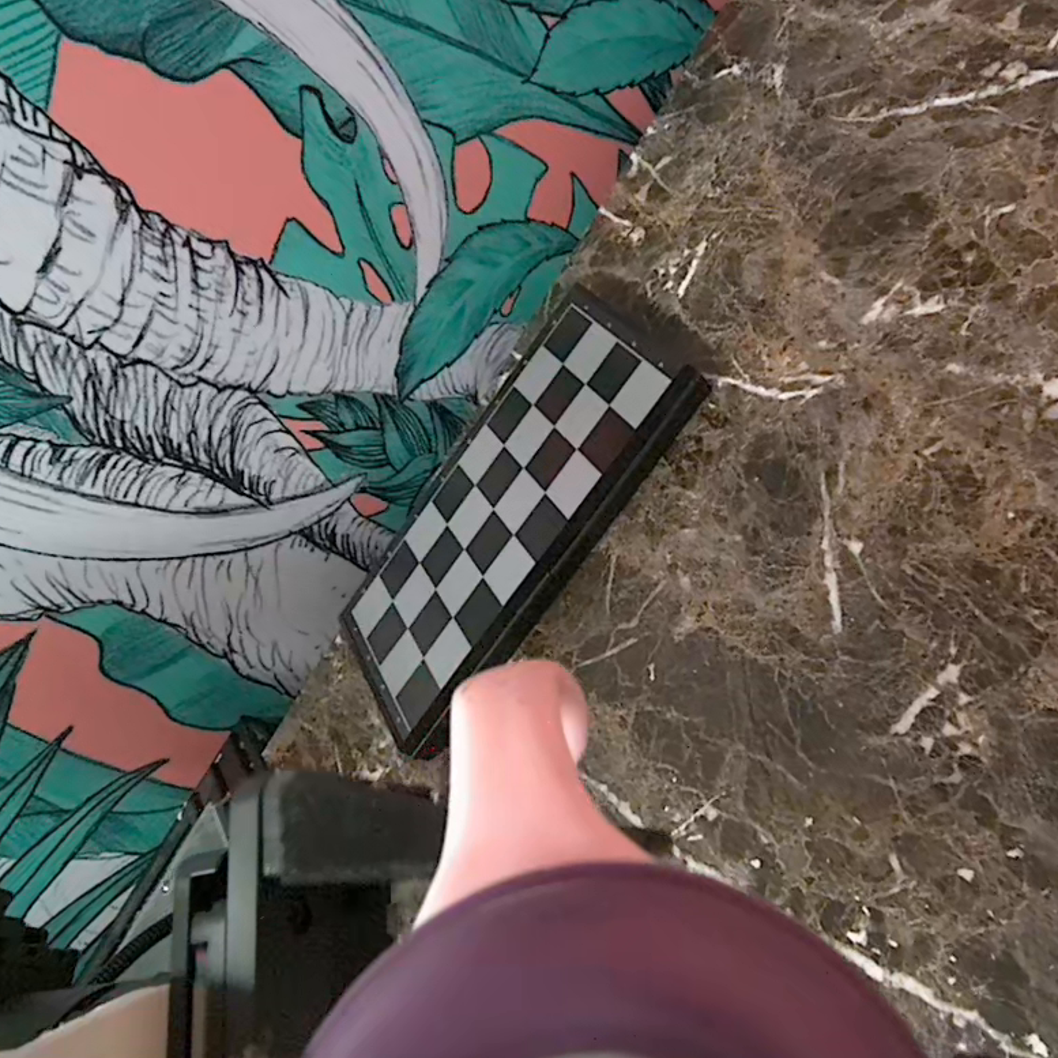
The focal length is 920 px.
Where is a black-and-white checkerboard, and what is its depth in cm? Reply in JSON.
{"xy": [586, 413], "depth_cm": 56.3}
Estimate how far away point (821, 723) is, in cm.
42.4
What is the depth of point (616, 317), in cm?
57.8
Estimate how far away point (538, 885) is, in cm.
8.4
